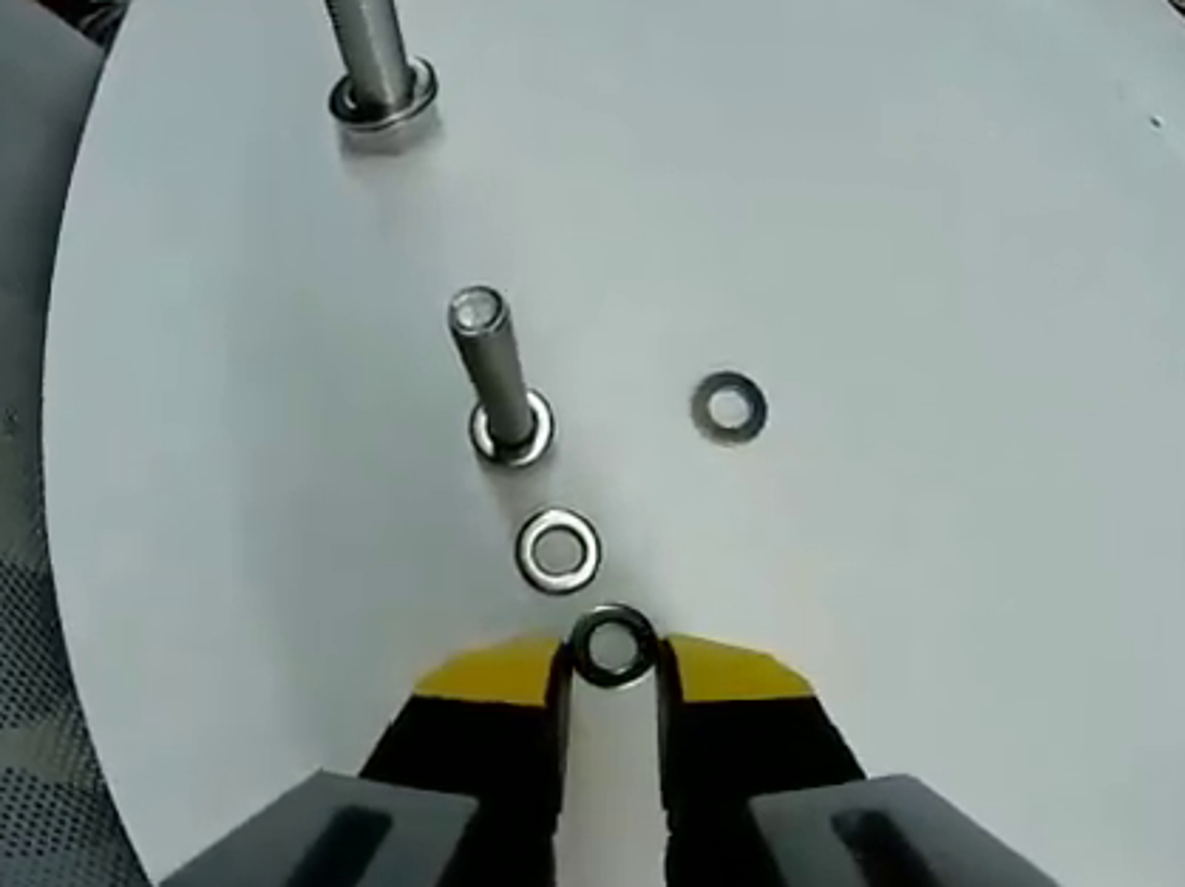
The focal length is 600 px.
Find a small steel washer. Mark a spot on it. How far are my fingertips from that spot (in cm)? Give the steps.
Where the fingertips would meet: pixel (639, 623), depth ≈ 12.8 cm
Small steel washer: pixel (554, 522), depth ≈ 13.6 cm
Forward = object depth - fingertip depth = 13.6 - 12.8 = 0.8 cm
Right of the fingertips ≈ -1.9 cm
Down from the fingertips ≈ -2.2 cm
Distance = sqrt(forward^2 + right^2 + down^2) = sqrt(0.8^2 + (-1.9)^2 + (-2.2)^2) = 3.0 cm
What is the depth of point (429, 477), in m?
0.140
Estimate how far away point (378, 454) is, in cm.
14.1
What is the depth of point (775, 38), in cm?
21.7
